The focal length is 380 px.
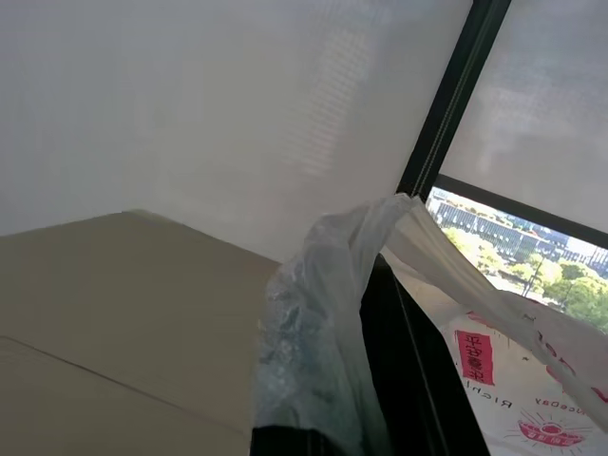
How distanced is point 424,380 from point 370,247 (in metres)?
0.04

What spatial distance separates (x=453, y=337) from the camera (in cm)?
13.2

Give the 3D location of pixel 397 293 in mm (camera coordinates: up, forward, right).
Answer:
(-13, 79, 20)

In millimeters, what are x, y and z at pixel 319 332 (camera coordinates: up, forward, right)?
(-19, 68, 3)

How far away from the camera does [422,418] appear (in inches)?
2.31

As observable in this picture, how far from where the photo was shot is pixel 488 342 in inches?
5.23

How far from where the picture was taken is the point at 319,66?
2.007 ft

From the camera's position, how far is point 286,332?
0.231 ft

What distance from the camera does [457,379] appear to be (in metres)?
0.07

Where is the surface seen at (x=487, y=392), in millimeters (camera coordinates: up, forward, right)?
(-57, 128, 63)

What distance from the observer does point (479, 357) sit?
131 mm

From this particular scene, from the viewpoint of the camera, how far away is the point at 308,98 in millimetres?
622

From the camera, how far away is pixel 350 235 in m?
0.09

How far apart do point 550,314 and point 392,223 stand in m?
0.09
